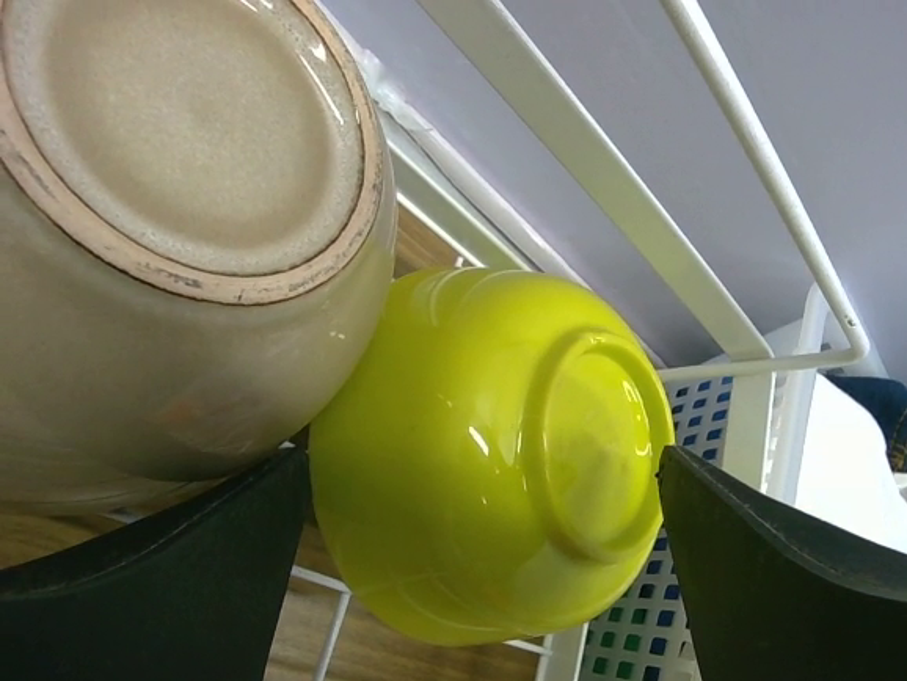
The lime-green bowl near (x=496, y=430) lies roughly 0.018 m from the fingertips.
